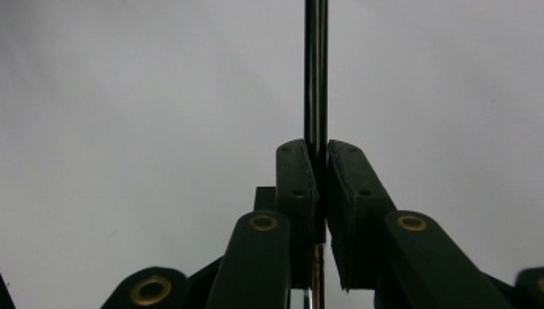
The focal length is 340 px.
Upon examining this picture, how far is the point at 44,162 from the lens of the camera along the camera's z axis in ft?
0.784

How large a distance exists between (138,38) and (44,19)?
0.273 feet

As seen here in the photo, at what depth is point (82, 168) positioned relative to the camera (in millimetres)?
234

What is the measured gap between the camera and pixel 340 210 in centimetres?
8.0

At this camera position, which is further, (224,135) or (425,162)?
(224,135)

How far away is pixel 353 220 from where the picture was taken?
0.074m

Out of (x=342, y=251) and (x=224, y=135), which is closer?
(x=342, y=251)

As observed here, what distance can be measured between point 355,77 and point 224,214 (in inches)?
4.82

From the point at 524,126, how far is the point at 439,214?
78 millimetres

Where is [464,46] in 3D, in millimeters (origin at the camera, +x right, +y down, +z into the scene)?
(129, -72, 219)

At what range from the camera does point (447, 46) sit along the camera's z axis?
0.221 m

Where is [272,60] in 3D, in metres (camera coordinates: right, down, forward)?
(0.000, -0.065, 0.236)

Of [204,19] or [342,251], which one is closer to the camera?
[342,251]

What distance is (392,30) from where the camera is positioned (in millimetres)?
229

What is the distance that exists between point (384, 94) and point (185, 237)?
0.509ft

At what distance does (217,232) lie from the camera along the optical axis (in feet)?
0.691

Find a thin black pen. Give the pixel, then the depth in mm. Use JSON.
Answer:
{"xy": [315, 54], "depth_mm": 86}

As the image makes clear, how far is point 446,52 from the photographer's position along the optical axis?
220mm
